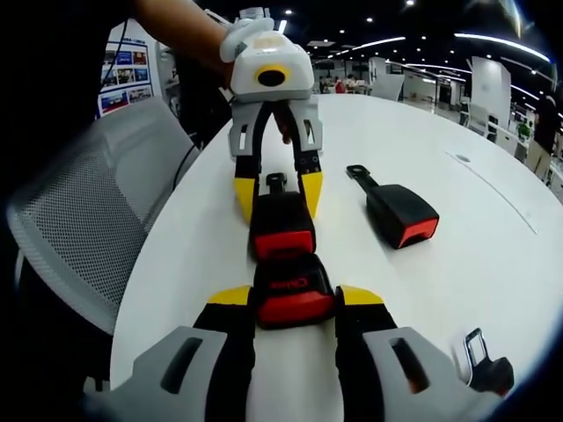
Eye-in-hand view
Judging by depth only, is point column 334, row 191 nearer to the viewer than point column 251, row 208? Yes or no?
no

More than 36 cm between the camera and point column 311, row 193? Yes or no?
no

how much deeper in the frame is point column 383, row 143 than point column 391, row 199
Report lengths in cm. Number only.
20.3

Distance of point column 311, row 193 relative to point column 198, row 184, in cm? Number only.
21.3

Judge whether point column 288, row 360 lies more than 20 cm away from the camera. Yes or no?
no

